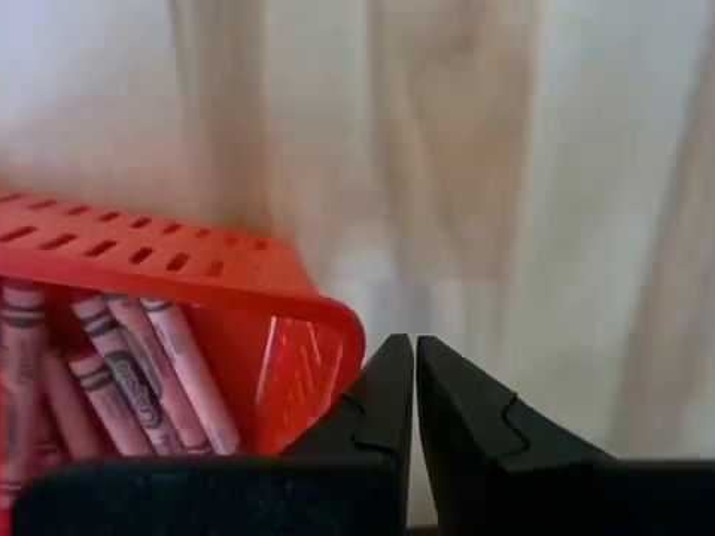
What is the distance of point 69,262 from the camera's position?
0.280 ft

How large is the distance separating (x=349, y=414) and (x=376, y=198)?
2.98 inches

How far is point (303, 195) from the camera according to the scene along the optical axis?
0.13 m

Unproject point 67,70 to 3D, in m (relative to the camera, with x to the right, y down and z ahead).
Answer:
(-0.067, -0.046, 0.113)

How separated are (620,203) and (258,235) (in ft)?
0.34

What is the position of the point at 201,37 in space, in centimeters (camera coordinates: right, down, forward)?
(-3.6, -5.3, 11.2)

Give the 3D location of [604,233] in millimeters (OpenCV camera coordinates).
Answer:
(74, -11, 143)

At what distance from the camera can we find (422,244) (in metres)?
0.14

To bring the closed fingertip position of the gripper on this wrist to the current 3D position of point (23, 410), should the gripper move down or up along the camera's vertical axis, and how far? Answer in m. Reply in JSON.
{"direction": "down", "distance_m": 0.019}

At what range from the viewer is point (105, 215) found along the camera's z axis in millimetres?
120

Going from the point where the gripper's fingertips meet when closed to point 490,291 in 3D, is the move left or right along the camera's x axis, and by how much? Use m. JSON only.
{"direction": "right", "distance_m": 0.028}

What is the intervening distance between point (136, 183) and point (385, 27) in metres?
0.07

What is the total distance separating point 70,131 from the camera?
11.8 centimetres

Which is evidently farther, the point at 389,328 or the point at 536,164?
the point at 389,328

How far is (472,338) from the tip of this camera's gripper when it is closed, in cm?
5.3

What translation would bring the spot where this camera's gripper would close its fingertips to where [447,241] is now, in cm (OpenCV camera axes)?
(1.3, -2.8, 3.1)

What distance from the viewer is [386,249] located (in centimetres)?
13.9

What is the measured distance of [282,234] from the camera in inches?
5.31

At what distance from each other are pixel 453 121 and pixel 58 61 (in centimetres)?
9.4

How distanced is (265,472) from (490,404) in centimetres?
4.6

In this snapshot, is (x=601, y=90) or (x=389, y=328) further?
(x=389, y=328)

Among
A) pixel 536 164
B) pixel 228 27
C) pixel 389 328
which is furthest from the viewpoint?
pixel 389 328

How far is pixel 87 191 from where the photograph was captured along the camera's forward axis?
12.5 cm

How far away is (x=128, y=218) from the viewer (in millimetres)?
122

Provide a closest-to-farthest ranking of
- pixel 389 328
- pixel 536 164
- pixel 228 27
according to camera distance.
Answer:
pixel 228 27 → pixel 536 164 → pixel 389 328

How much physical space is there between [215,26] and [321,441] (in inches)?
3.78
